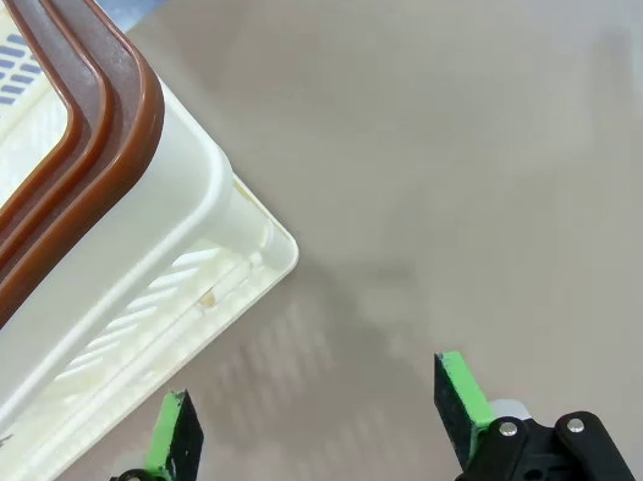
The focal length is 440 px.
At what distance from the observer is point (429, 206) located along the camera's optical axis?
278 millimetres

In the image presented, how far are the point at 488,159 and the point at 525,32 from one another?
0.12 m

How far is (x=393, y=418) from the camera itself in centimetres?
25.8

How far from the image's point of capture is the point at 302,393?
266mm

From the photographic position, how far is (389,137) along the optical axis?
0.943 ft

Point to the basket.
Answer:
[190,230]

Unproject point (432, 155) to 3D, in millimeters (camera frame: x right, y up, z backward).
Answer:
(74, 56, -284)

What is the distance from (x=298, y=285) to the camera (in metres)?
0.28

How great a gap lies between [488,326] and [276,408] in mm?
144

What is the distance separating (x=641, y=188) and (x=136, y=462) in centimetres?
41.8

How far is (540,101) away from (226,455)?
330 mm

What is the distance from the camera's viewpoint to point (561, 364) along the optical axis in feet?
0.83

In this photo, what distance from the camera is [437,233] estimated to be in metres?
0.28

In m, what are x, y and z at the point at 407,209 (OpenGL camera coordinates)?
(0.055, 0.020, -0.279)

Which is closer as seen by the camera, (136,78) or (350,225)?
(136,78)

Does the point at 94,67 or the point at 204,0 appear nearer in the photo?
the point at 94,67

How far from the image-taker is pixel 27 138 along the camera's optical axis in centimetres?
30.2

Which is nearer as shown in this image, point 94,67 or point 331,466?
point 94,67
